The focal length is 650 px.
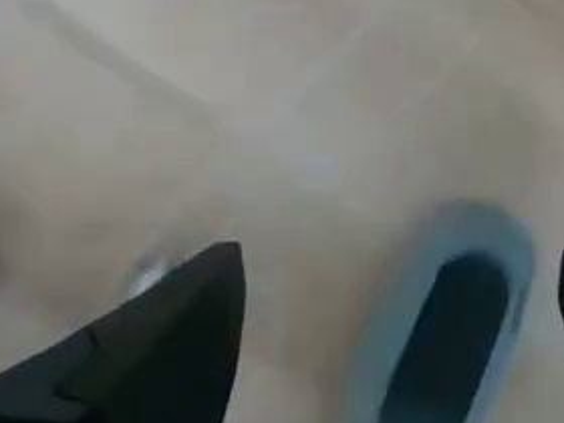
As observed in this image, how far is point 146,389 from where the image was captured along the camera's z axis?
0.226 ft

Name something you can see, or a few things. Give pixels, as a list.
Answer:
- grey-and-black handle [450,327]

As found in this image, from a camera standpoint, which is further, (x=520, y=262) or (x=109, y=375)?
(x=520, y=262)

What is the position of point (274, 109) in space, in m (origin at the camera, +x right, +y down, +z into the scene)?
(-0.001, -0.024, 0.151)

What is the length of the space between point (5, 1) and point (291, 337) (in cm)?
10.4

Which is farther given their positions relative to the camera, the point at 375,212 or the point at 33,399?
the point at 375,212

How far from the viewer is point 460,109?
5.81 inches

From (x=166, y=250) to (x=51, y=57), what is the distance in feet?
0.174

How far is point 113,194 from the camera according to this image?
0.504 feet

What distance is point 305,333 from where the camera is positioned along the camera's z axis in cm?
14.9

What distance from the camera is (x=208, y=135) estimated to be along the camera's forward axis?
0.152 metres

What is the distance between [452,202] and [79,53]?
94 millimetres

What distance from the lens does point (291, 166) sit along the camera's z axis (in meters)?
0.151

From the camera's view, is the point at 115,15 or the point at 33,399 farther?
the point at 115,15

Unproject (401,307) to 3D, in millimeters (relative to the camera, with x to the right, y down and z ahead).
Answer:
(28, 22, 148)

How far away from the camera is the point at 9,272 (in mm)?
155

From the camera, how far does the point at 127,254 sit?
153 mm

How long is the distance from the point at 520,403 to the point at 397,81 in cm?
7.9
